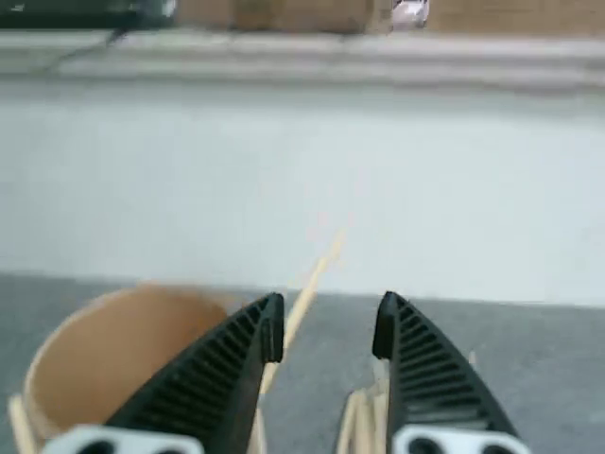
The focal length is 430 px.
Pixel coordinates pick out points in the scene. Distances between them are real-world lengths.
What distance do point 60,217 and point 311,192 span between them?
0.29m

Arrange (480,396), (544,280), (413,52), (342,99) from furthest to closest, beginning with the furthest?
(544,280) > (342,99) > (413,52) > (480,396)

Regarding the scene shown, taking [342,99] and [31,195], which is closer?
[342,99]

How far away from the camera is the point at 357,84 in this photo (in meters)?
0.39

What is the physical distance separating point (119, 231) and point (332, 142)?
0.868ft

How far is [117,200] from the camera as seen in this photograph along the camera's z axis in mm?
470

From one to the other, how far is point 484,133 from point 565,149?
7.6cm

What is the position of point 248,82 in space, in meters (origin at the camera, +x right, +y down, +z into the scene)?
(-0.062, -0.135, 0.400)

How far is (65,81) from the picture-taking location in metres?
0.42

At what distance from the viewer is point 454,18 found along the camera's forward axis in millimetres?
389

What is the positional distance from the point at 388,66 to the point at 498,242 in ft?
0.70

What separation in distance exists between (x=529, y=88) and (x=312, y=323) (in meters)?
0.30

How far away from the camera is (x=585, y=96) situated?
372 mm

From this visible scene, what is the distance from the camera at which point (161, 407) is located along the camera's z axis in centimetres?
8.2

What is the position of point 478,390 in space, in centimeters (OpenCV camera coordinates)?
(3.3, 3.3, 8.6)

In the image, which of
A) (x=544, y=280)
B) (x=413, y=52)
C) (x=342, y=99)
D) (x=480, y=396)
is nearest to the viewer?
(x=480, y=396)

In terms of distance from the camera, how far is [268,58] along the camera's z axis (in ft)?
1.21

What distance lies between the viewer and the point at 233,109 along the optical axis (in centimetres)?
41.3

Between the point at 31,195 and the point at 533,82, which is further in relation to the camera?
the point at 31,195

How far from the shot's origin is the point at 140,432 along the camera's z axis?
7.4 centimetres

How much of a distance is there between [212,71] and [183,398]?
0.36 metres

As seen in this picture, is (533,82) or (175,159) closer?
(533,82)

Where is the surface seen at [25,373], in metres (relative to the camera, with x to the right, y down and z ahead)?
(-0.255, 0.129, 0.377)
